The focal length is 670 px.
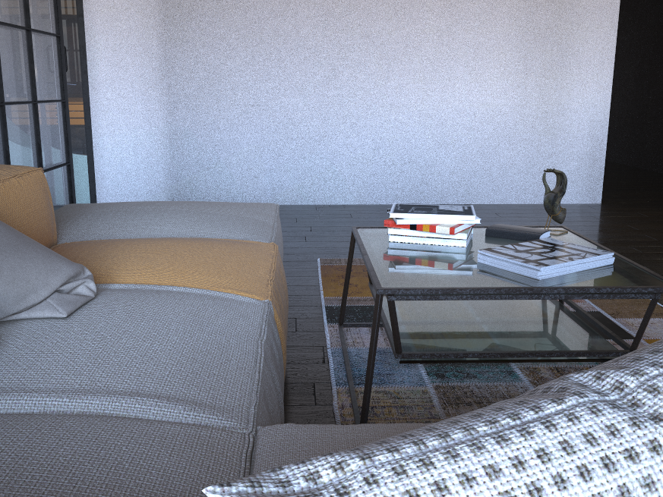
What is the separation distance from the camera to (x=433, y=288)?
1.65 m

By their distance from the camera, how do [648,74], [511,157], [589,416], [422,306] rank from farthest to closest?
[648,74], [511,157], [422,306], [589,416]

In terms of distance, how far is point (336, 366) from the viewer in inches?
86.1

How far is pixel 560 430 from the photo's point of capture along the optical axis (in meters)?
0.39

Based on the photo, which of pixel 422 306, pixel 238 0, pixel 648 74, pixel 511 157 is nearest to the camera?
pixel 422 306

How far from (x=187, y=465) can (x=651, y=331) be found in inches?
83.1

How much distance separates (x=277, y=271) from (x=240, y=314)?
20.9 inches

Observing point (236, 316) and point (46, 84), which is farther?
point (46, 84)

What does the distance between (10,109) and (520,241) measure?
8.27 feet

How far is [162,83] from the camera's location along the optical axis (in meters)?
4.98

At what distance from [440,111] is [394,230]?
126 inches

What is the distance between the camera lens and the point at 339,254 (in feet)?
12.1

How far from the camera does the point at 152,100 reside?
5009 mm

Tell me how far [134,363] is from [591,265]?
125 centimetres

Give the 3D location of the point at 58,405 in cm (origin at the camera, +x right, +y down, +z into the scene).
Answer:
(-43, 25, 105)

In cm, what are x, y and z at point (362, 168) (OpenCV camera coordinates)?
(24, -62, 521)

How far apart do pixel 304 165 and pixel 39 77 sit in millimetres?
2106

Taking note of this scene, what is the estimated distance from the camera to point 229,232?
8.15 ft

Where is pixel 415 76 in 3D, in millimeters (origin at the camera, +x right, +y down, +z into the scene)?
(634, -1297, 5064)

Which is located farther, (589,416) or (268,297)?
(268,297)

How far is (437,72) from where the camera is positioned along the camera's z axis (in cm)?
507

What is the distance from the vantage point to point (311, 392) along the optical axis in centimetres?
202

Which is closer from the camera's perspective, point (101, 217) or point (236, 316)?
point (236, 316)
